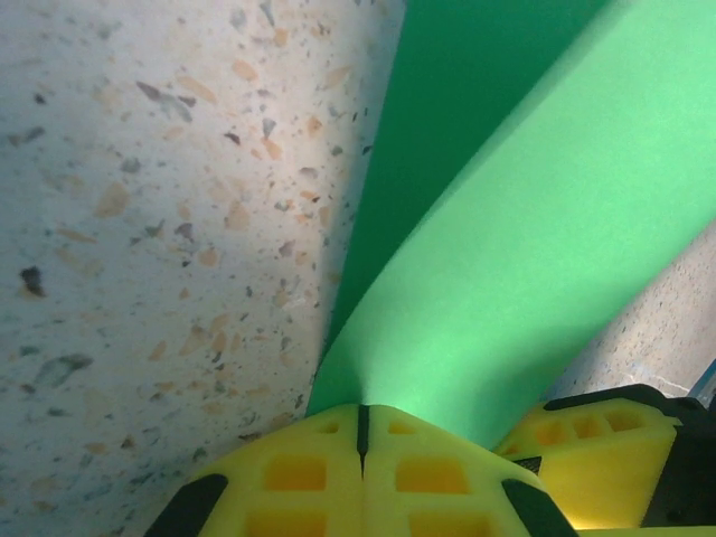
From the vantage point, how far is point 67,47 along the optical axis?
0.045 meters

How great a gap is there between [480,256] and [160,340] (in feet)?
0.226

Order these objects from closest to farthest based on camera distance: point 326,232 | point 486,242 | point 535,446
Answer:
1. point 326,232
2. point 486,242
3. point 535,446

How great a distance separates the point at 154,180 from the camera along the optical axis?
0.178 ft

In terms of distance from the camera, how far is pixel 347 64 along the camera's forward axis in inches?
2.63

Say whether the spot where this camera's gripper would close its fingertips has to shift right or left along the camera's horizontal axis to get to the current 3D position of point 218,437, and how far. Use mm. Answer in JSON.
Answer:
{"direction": "left", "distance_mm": 25}

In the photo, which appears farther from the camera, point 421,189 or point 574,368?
point 574,368

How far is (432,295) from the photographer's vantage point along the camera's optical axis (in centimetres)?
9.4

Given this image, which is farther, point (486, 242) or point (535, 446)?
point (535, 446)

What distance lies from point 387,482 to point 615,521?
126mm

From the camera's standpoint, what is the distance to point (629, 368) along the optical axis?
0.773ft

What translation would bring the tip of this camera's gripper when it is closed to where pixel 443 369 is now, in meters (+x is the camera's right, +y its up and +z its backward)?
(0.020, 0.009, -0.014)

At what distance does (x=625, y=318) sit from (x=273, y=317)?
0.631ft

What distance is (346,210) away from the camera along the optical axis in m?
0.075

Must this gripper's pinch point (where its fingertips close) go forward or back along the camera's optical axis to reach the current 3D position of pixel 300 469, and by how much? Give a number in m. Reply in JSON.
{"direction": "back", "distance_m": 0.022}

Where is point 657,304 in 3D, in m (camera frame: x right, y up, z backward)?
(0.162, -0.020, -0.234)

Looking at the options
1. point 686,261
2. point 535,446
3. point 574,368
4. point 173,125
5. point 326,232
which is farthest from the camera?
point 686,261

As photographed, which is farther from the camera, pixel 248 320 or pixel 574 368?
pixel 574 368

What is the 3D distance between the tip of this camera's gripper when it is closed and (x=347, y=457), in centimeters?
2.5

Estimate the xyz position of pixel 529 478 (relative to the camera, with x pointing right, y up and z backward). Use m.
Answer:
(0.025, -0.031, -0.063)

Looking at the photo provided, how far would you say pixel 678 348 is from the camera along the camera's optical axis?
0.309 meters

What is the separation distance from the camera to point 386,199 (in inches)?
3.11

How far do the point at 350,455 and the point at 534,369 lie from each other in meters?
0.092

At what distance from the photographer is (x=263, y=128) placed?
61mm

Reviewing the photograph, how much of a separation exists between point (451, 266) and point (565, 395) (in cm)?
12.0

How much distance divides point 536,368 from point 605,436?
0.030 meters

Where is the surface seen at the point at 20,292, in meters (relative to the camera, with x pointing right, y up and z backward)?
(-0.038, -0.003, -0.049)
